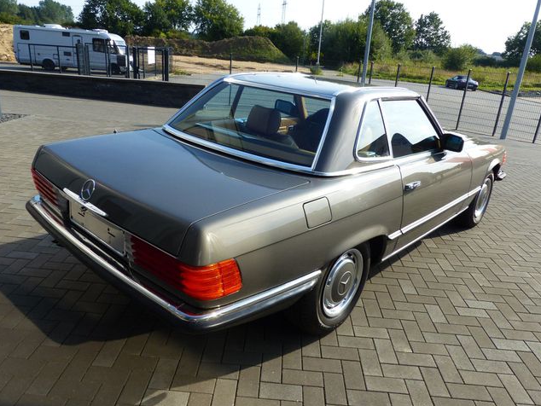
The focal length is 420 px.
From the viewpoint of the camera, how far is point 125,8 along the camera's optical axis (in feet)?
237

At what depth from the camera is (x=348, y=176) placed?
2.73m

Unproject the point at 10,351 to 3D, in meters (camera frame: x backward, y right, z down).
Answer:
(-2.60, -1.60, 0.92)

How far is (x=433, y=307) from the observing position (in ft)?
11.5

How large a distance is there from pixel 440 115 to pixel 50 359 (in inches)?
704

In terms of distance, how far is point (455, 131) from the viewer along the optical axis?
17.2 feet

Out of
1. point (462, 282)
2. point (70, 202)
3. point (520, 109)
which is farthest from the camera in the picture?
point (520, 109)

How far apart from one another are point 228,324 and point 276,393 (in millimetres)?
635

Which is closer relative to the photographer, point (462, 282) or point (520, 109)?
point (462, 282)

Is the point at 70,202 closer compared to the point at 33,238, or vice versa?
the point at 70,202

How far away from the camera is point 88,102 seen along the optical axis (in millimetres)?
13719

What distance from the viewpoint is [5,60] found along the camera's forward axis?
3456 centimetres

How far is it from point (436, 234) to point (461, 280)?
115cm

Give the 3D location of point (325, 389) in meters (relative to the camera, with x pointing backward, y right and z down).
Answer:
(-2.52, 0.33, 1.11)

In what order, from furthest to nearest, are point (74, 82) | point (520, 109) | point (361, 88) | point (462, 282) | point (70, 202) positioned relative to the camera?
1. point (520, 109)
2. point (74, 82)
3. point (462, 282)
4. point (361, 88)
5. point (70, 202)

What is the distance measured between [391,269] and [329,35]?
63.2m

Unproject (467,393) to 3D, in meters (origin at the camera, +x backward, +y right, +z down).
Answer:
(-2.58, 1.20, 1.17)

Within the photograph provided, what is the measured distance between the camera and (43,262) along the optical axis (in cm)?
365

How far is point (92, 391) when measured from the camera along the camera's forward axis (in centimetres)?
235

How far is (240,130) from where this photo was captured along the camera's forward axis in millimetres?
3146

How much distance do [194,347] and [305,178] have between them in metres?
1.33

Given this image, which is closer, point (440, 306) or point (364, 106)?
point (364, 106)

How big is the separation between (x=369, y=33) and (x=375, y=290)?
2041cm
